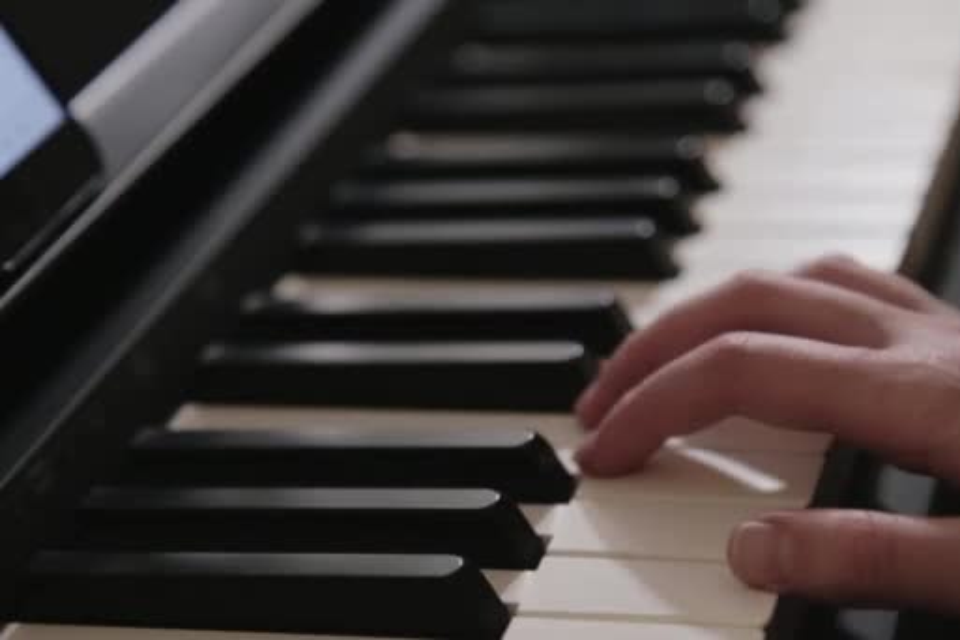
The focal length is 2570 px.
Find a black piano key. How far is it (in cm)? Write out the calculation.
Position in the image: (307, 521)
Edge pixels: (79, 517), (532, 528)
Size in pixels = sqrt((532 - 79)^2 + (528 - 517)^2) = 453 px
Physical size ≈ 8.7 cm
Distance from the camera = focal length * physical size / size in pixels = 2570 * 8.7 / 453 = 49.4 cm
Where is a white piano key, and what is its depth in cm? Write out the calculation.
Position in the image: (463, 421)
Edge pixels: (176, 416), (828, 438)
Size in pixels = sqrt((828 - 176)^2 + (438 - 416)^2) = 652 px
Physical size ≈ 13.6 cm
Distance from the camera = focal length * physical size / size in pixels = 2570 * 13.6 / 652 = 53.6 cm
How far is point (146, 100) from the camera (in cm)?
57.8
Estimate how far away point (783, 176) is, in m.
0.648
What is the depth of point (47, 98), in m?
0.530
